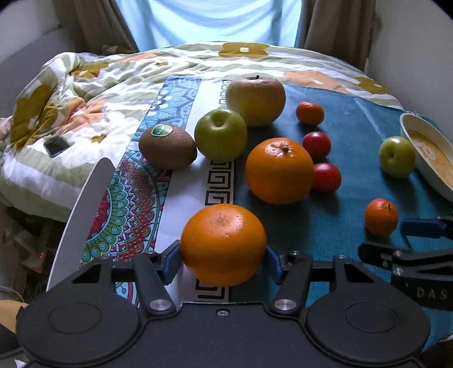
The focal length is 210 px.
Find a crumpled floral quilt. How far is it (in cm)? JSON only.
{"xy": [71, 93], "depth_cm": 64.8}
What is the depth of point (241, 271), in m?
0.116
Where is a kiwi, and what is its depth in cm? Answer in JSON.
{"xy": [168, 146], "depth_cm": 19.0}
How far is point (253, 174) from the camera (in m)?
0.167
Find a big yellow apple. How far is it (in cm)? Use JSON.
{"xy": [255, 100], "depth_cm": 21.4}
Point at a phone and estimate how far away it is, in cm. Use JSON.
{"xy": [56, 145], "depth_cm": 54.5}
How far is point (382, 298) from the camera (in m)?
0.053
